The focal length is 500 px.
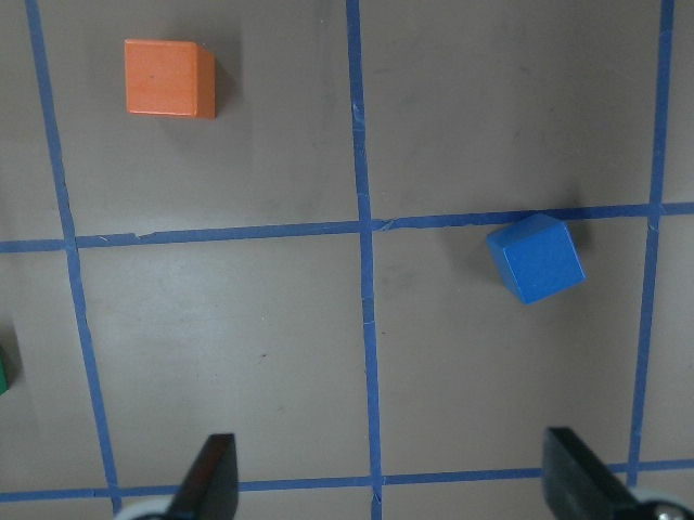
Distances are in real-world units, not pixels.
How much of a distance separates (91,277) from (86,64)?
0.171m

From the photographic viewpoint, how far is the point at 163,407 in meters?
0.452

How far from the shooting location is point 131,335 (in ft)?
1.435

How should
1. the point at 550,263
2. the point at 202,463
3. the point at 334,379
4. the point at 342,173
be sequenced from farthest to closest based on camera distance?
1. the point at 334,379
2. the point at 342,173
3. the point at 550,263
4. the point at 202,463

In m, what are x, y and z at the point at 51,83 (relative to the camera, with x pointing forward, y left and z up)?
(0.392, 0.232, 0.138)

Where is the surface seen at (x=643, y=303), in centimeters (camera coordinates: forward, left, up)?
(42.9, -25.1, -3.7)

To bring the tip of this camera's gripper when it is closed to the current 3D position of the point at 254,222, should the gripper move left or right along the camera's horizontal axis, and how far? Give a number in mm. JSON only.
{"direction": "left", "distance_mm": 90}

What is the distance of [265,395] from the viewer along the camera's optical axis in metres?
0.449

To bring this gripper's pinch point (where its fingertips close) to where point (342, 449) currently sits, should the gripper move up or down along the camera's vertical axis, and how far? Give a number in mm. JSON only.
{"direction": "down", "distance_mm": 115}

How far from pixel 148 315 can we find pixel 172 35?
8.99 inches

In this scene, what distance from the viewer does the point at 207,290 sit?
428 millimetres

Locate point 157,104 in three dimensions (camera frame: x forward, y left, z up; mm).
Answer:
(349, 132, 108)

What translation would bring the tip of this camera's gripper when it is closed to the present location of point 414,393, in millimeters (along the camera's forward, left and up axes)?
(288, -46, -61)

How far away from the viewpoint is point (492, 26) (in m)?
0.381

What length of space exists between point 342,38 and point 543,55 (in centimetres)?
15.5

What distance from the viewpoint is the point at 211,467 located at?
12.4cm

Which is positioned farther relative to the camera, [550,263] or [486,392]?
[486,392]

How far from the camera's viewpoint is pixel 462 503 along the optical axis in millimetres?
472

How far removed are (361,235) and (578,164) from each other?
0.183m

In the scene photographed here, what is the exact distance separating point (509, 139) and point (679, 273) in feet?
0.612

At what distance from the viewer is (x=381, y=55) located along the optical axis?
386mm

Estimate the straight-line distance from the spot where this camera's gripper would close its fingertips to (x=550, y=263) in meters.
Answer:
0.254

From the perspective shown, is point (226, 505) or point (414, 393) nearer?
point (226, 505)

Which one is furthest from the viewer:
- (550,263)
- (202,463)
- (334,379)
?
(334,379)

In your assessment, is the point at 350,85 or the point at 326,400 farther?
the point at 326,400

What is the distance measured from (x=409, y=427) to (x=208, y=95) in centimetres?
32.6

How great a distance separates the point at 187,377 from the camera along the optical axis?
0.446 m
